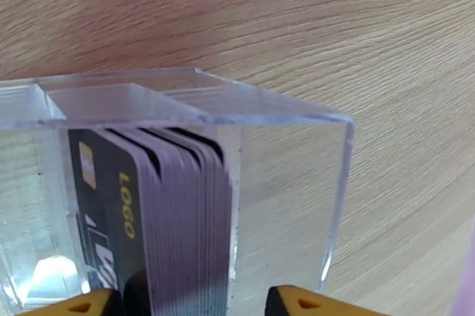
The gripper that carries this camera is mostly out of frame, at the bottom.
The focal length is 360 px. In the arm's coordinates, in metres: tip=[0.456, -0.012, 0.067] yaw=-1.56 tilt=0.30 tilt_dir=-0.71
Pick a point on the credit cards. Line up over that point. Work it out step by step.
Credit cards: pixel (170, 217)
Spot straight below the gripper: (198, 304)
Gap right in the picture ≈ -0.008 m
Gap up in the picture ≈ 0.034 m
Picture right, in the arm's axes = (cos(yaw), sin(yaw)) = (cos(-1.56), sin(-1.56)) = (0.011, -1.000)
Picture up, in the arm's axes = (-sin(yaw), cos(yaw)) = (1.000, 0.011)
Move = gap right · picture right + gap up · picture up = -0.008 · (0.011, -1.000) + 0.034 · (1.000, 0.011) = (0.034, 0.008) m
Target = tip + move = (0.456, -0.012) + (0.034, 0.008) = (0.490, -0.004) m
Distance to move = √(0.034² + 0.008²) = 0.035 m
Already lined up (within 0.02 m)? 0.035 ≥ 0.02, so no
